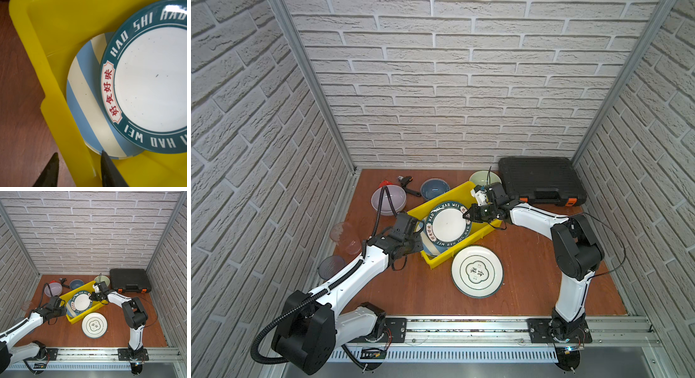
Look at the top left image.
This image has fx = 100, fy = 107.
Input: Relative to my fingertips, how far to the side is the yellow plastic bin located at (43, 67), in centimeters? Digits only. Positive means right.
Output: -2.8
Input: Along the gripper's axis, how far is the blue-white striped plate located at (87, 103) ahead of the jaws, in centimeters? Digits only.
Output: 8.2
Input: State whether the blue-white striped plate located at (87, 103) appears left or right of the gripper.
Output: right
